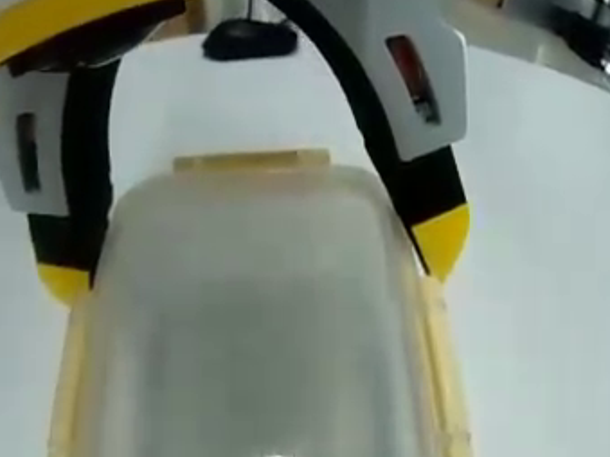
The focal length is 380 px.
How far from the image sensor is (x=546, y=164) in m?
0.296

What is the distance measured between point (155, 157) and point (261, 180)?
0.354 ft

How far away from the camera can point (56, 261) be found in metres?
0.113

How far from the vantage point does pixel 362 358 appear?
155mm

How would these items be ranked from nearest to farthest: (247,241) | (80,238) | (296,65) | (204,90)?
(80,238) → (247,241) → (204,90) → (296,65)

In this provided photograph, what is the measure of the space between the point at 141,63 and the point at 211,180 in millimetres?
274

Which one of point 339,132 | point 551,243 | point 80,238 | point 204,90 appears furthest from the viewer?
point 204,90

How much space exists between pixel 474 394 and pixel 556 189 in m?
0.209

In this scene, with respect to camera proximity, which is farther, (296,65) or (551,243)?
(296,65)

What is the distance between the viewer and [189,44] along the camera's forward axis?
16.07 inches

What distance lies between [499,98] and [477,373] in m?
0.320

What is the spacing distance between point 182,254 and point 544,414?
20.9cm

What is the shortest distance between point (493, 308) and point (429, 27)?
0.168m

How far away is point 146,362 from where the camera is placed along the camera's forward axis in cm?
15.0

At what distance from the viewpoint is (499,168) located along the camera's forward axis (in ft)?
0.920

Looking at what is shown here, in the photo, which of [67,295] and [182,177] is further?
[182,177]

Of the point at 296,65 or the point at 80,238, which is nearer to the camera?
the point at 80,238

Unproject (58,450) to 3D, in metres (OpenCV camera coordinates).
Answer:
(-0.075, 0.065, 0.084)

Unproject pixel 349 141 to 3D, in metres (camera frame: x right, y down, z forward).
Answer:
(0.034, -0.066, 0.281)

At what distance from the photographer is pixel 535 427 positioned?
0.153 m

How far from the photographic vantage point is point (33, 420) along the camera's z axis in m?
0.139

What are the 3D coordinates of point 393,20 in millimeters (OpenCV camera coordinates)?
(21, -48, 76)

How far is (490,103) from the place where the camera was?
35.3 centimetres
